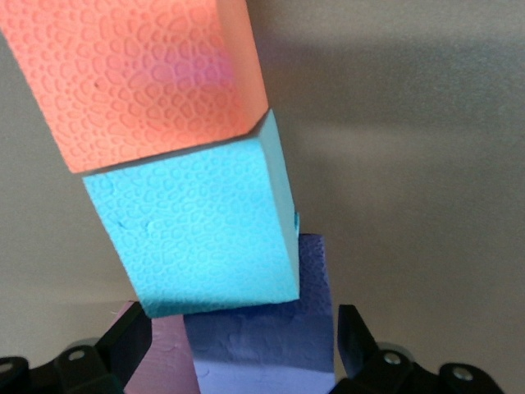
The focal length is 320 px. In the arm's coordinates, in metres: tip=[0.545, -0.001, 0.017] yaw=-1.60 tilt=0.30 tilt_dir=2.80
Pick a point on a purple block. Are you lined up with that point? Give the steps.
Purple block: at (261, 349)
Going straight down, the gripper lands at: (245, 320)
Error right in the picture ≈ 0.012 m
Error up in the picture ≈ 0.018 m (measured in the arm's xy plane; from this camera angle, the point appears below the landing spot)
Picture right, in the arm's axes = (cos(yaw), sin(yaw)) = (cos(-1.60), sin(-1.60)) = (-0.029, -1.000)
Picture up, in the arm's axes = (-sin(yaw), cos(yaw)) = (1.000, -0.029)
Move = error right × picture right + error up × picture up = 0.012 × (-0.029, -1.000) + 0.018 × (1.000, -0.029) = (0.018, -0.013) m
Goal = tip + move = (0.545, -0.001) + (0.018, -0.013) = (0.563, -0.014) m
Length of the move = √(0.018² + (-0.013)²) = 0.022 m
Lined up (within 0.02 m)? 0.022 ≥ 0.02, so no
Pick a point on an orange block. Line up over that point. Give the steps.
Orange block: at (134, 80)
Going straight down, the gripper lands at: (245, 320)
Error right in the picture ≈ -0.019 m
Error up in the picture ≈ 0.118 m
Picture right, in the arm's axes = (cos(yaw), sin(yaw)) = (cos(-1.60), sin(-1.60)) = (-0.029, -1.000)
Picture up, in the arm's axes = (-sin(yaw), cos(yaw)) = (1.000, -0.029)
Move = error right × picture right + error up × picture up = -0.019 × (-0.029, -1.000) + 0.118 × (1.000, -0.029) = (0.119, 0.016) m
Goal = tip + move = (0.545, -0.001) + (0.119, 0.016) = (0.664, 0.015) m
Length of the move = √(0.119² + 0.016²) = 0.120 m
Lined up already (within 0.02 m)? 0.120 ≥ 0.02, so no
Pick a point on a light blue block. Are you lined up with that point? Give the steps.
Light blue block: at (199, 223)
Going straight down, the gripper lands at: (245, 320)
Error right in the picture ≈ -0.005 m
Error up in the picture ≈ 0.075 m
Picture right, in the arm's axes = (cos(yaw), sin(yaw)) = (cos(-1.60), sin(-1.60)) = (-0.029, -1.000)
Picture up, in the arm's axes = (-sin(yaw), cos(yaw)) = (1.000, -0.029)
Move = error right × picture right + error up × picture up = -0.005 × (-0.029, -1.000) + 0.075 × (1.000, -0.029) = (0.075, 0.003) m
Goal = tip + move = (0.545, -0.001) + (0.075, 0.003) = (0.620, 0.002) m
Length of the move = √(0.075² + 0.003²) = 0.075 m
Lined up (within 0.02 m)? 0.075 ≥ 0.02, so no
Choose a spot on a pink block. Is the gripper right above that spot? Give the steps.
Pink block: at (165, 371)
Going straight down, the gripper lands at: (245, 320)
Error right in the picture ≈ -0.039 m
Error up in the picture ≈ -0.020 m
Picture right, in the arm's axes = (cos(yaw), sin(yaw)) = (cos(-1.60), sin(-1.60)) = (-0.029, -1.000)
Picture up, in the arm's axes = (-sin(yaw), cos(yaw)) = (1.000, -0.029)
Move = error right × picture right + error up × picture up = -0.039 × (-0.029, -1.000) + (-0.020) × (1.000, -0.029) = (-0.019, 0.040) m
Goal = tip + move = (0.545, -0.001) + (-0.019, 0.040) = (0.526, 0.039) m
Length of the move = √((-0.019)² + 0.040²) = 0.044 m
Lined up (within 0.02 m)? 0.044 ≥ 0.02, so no
